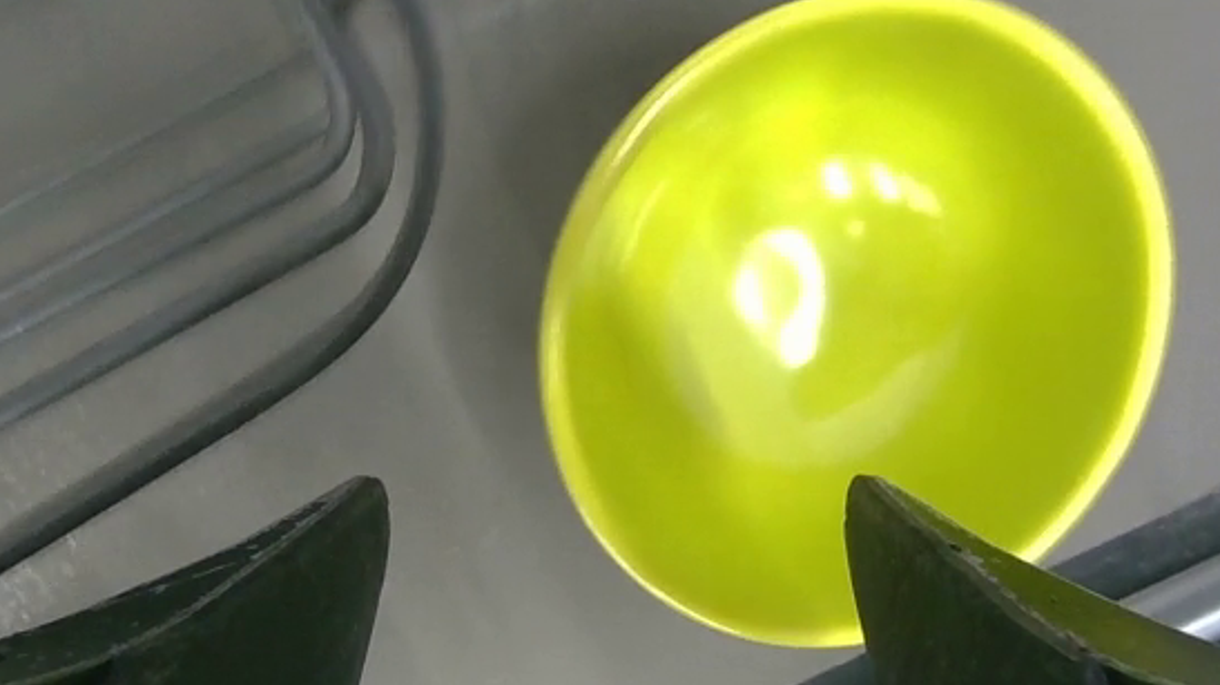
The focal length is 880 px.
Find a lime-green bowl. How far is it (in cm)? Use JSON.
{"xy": [868, 244], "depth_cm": 18.3}
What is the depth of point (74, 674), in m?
0.068
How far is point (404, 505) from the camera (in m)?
0.196
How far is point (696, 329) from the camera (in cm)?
18.3
